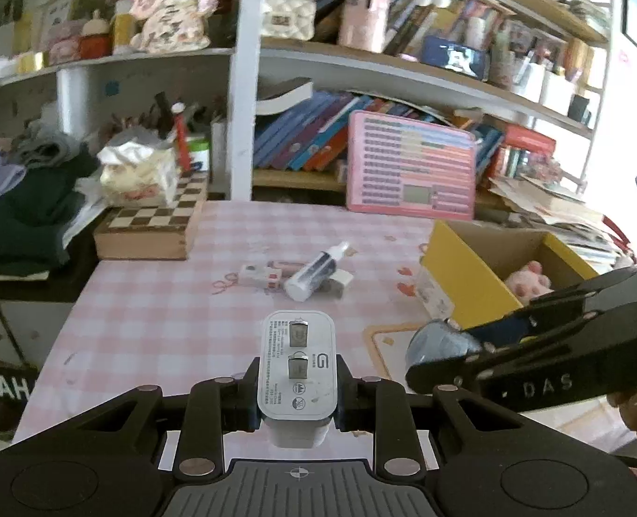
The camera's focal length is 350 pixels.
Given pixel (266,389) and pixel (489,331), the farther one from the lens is pixel (489,331).
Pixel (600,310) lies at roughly 12.7 centimetres from the camera.
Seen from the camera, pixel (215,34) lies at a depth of 57.1 centimetres.
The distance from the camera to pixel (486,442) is 6.2 centimetres.
